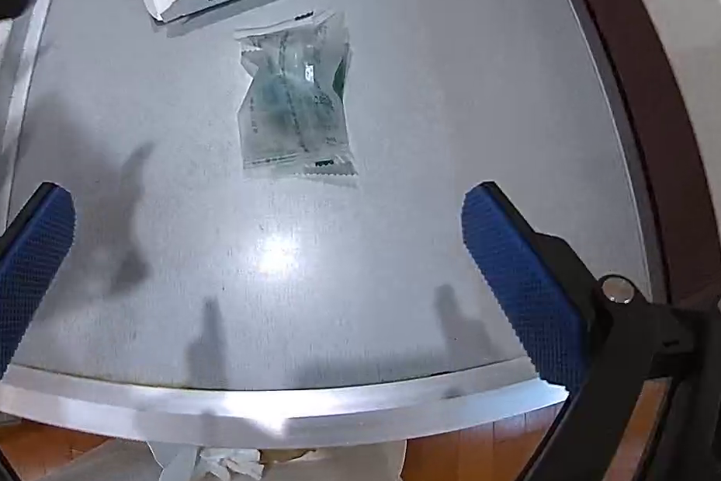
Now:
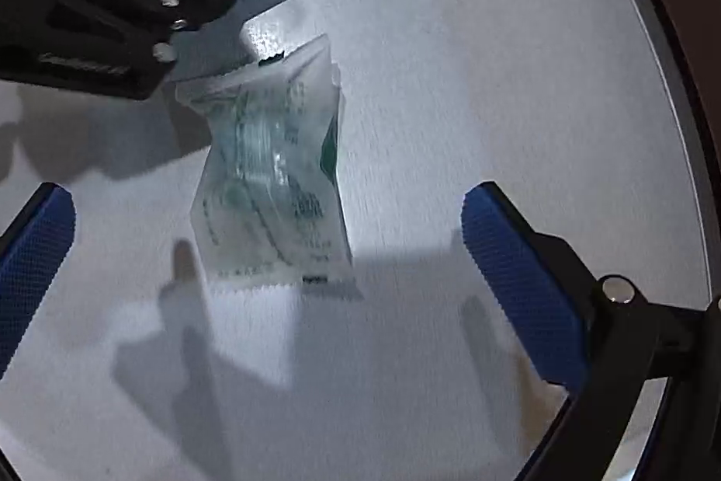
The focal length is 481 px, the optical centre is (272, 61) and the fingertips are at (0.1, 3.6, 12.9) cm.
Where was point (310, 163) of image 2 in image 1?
[327, 81]
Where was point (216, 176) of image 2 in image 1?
[262, 80]
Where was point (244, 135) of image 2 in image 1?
[286, 51]
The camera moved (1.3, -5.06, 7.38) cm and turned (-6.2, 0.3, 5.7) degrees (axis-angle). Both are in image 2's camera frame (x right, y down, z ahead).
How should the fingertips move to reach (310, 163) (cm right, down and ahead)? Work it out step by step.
In image 1: (327, 81)
Lens distortion: small
Corrected for the turn = (327, 81) rotated by (6.2, -0.3, -5.7) degrees = (324, 24)
Parallax in y = 24 - 163 = -139 px
Pixels from centre = 24 - 61 = -37 px
Depth = (focal length · move down - pixels from centre · move ahead) / parallax = (481 · (-5.06) - (-37) · 7.38) / (-139) = (-2433.86 - (-273.06)) / (-139) = -2160.8 / (-139) = 15.5 cm
Right of the camera = (x - centre x) · depth / focal length = (310 - 272) · 15.5 / 481 = 1.2 cm
Down from the camera = (y - centre y) · depth / focal length = (163 - 61) · 15.5 / 481 = 3.3 cm
From the fingertips = (right, down, depth) - fingertips = (1.2, 3.3, 15.5) - (0.1, 3.6, 12.9) = (1.1, -0.3, 2.6) cm
Between the fingers? no
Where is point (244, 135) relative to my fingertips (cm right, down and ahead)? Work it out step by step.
In image 1: (286, 51)
Lens distortion: small
Corrected for the turn = (286, 51) rotated by (6.2, -0.3, -5.7) degrees = (280, -3)
Parallax in y = -3 - 135 = -138 px
Pixels from centre = -3 - 61 = -64 px
Depth = (focal length · move down - pixels from centre · move ahead) / parallax = (481 · (-5.06) - (-64) · 7.38) / (-138) = (-2433.86 - (-472.32)) / (-138) = -1961.54 / (-138) = 14.2 cm
Right of the camera = (x - centre x) · depth / focal length = (244 - 272) · 14.2 / 481 = -0.8 cm
Down from the camera = (y - centre y) · depth / focal length = (135 - 61) · 14.2 / 481 = 2.2 cm
From the fingertips = (right, down, depth) - fingertips = (-0.8, 2.2, 14.2) - (0.1, 3.6, 12.9) = (-0.9, -1.4, 1.3) cm
Between the fingers? no
